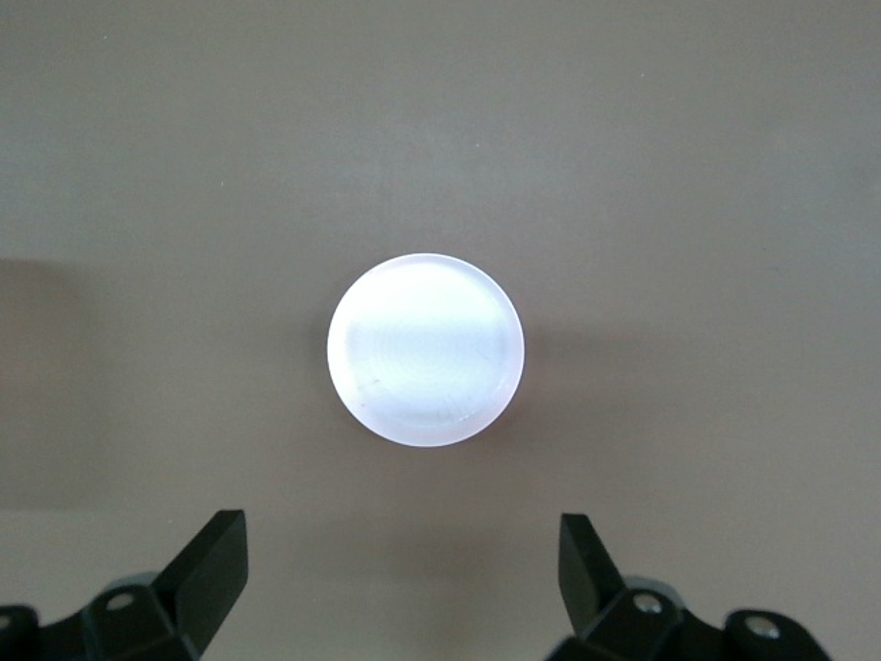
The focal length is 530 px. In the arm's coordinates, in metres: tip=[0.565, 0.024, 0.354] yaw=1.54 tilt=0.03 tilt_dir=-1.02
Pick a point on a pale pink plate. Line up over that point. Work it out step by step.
Pale pink plate: pixel (426, 349)
Spot straight below the gripper: (437, 346)
Offset right in the image ≈ -0.011 m
Offset up in the image ≈ -0.003 m
Image right, in the arm's axes = (cos(yaw), sin(yaw)) = (cos(1.54), sin(1.54)) = (0.031, 1.000)
Image up, in the arm's axes = (-sin(yaw), cos(yaw)) = (-1.000, 0.031)
Move = offset right × image right + offset up × image up = -0.011 × (0.031, 1.000) + (-0.003) × (-1.000, 0.031) = (0.003, -0.011) m
Goal = tip + move = (0.565, 0.024) + (0.003, -0.011) = (0.568, 0.013) m
Distance to move = √(0.003² + (-0.011)²) = 0.011 m
Lined up to begin with (within 0.02 m)? 0.011 < 0.02, so yes
